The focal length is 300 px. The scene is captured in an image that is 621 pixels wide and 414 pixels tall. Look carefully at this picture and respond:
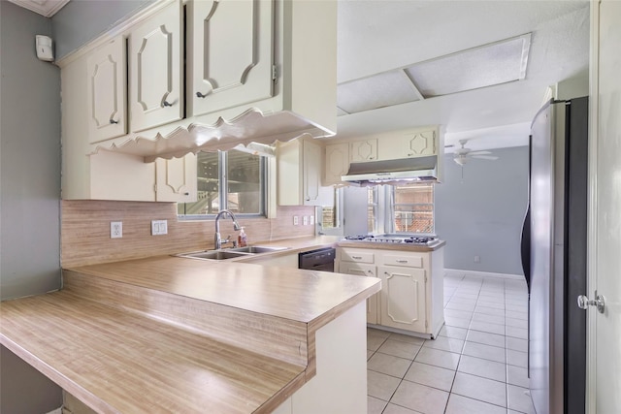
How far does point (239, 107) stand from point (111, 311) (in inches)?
43.4

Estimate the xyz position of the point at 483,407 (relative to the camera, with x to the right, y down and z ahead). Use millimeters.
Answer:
(1099, 1274, 1888)

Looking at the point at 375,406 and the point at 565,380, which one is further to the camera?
the point at 375,406

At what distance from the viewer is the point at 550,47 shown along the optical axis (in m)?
1.72

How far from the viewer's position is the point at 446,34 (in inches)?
63.3

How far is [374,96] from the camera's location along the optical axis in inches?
96.4

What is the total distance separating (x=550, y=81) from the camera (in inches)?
85.7

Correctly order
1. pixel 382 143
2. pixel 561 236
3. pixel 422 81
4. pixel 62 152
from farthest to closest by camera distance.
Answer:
1. pixel 382 143
2. pixel 422 81
3. pixel 62 152
4. pixel 561 236

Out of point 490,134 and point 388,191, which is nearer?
point 490,134

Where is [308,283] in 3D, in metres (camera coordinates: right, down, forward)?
(-0.01, 0.34, 1.33)

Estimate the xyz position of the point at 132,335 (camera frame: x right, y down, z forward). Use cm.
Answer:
(-65, 47, 109)

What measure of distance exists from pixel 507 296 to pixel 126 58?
200 inches

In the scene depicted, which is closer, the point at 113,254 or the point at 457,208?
the point at 113,254

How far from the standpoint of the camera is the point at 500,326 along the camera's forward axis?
3201 mm

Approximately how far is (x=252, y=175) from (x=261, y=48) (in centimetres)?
238

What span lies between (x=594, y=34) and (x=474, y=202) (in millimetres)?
4598

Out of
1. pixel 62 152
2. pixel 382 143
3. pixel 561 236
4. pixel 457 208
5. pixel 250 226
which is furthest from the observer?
pixel 457 208

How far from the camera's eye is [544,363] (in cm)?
150

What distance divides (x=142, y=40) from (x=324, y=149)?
9.24ft

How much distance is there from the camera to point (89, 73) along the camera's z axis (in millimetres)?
1616

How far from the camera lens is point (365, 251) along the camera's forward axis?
10.2 ft

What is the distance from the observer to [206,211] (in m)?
2.72

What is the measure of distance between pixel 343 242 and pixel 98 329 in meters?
2.38
